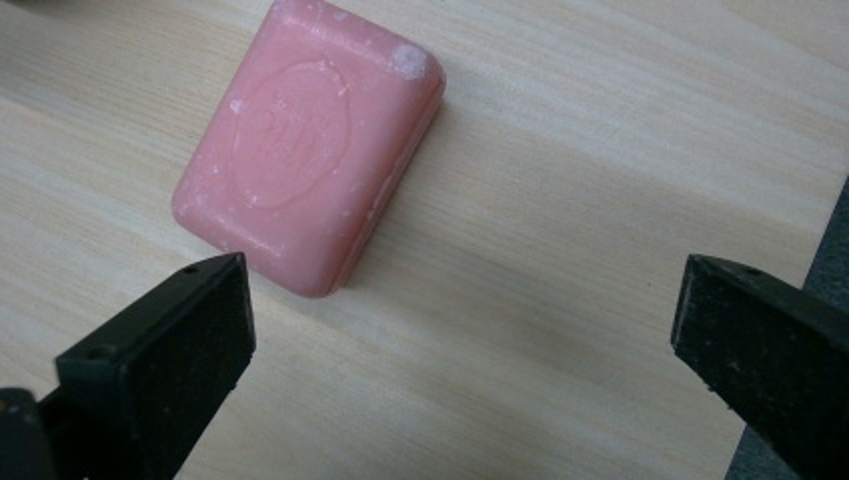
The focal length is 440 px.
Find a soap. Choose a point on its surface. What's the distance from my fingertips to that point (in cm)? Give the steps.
Where the fingertips would meet: pixel (458, 265), depth ≈ 11.2 cm
Soap: pixel (329, 107), depth ≈ 11.9 cm
Forward = object depth − fingertip depth = 11.9 − 11.2 = 0.7 cm
Right of the fingertips ≈ -3.5 cm
Down from the fingertips ≈ -4.3 cm
Straight-line distance = √(forward² + right² + down²) = √(0.7² + (-3.5)² + (-4.3)²) = 5.6 cm
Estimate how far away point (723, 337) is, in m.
0.079
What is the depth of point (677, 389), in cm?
13.1
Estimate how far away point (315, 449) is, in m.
0.146
